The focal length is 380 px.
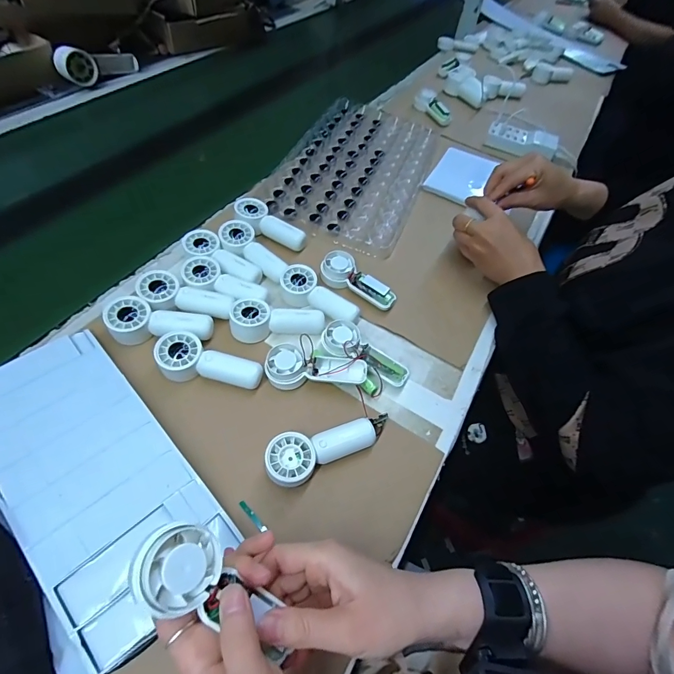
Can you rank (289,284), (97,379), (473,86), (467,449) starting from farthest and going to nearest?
1. (473,86)
2. (467,449)
3. (289,284)
4. (97,379)

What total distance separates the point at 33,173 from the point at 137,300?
50.8 cm

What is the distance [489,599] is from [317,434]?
7.41 inches

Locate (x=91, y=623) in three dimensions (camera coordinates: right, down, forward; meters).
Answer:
(-0.186, 0.216, 0.291)

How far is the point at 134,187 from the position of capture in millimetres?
651

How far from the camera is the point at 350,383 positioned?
0.421 metres

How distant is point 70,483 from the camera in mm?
328

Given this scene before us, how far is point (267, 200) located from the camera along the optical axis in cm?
59.7

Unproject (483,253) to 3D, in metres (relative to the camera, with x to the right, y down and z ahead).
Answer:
(0.195, -0.112, 0.511)

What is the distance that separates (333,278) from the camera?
511mm

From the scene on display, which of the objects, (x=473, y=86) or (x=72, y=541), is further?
(x=473, y=86)

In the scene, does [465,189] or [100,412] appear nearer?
[100,412]

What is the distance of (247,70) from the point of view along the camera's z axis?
3.406 ft

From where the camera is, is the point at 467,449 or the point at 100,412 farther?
the point at 467,449

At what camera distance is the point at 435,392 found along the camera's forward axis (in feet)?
1.488

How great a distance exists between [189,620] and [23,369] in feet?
1.046

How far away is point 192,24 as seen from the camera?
0.850 m

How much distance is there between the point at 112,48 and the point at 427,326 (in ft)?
2.928

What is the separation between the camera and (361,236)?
1.897 feet

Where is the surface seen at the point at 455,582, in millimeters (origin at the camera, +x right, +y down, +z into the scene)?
(83, 172, 269)

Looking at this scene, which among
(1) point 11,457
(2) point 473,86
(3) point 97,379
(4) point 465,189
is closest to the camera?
(1) point 11,457

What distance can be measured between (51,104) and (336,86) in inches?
42.69

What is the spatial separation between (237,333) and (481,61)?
1090 mm
